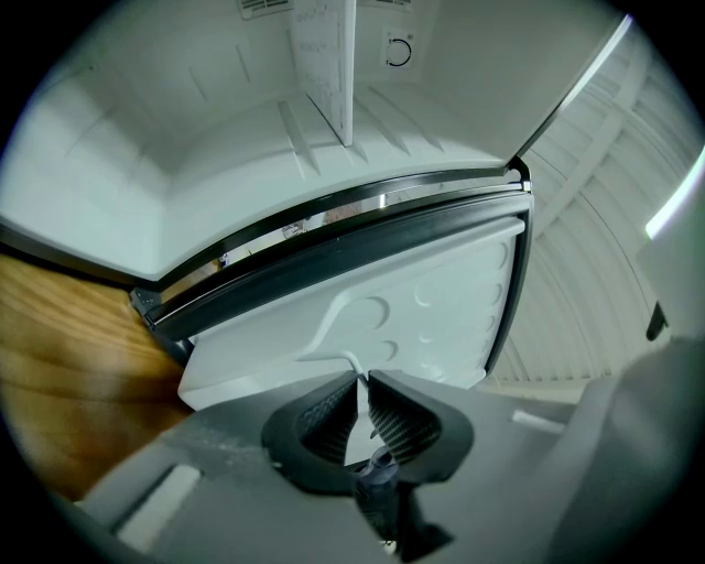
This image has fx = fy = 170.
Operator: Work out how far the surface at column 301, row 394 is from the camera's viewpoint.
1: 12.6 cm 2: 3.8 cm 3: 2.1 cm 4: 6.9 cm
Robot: 4: 6.9 cm
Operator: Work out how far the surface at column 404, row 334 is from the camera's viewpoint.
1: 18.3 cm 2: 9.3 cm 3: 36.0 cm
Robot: 1: 18.3 cm
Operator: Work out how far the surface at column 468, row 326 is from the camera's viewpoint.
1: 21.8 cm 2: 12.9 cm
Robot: 1: 21.8 cm
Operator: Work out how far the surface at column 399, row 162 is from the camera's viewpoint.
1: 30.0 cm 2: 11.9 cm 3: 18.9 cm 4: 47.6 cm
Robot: 2: 11.9 cm
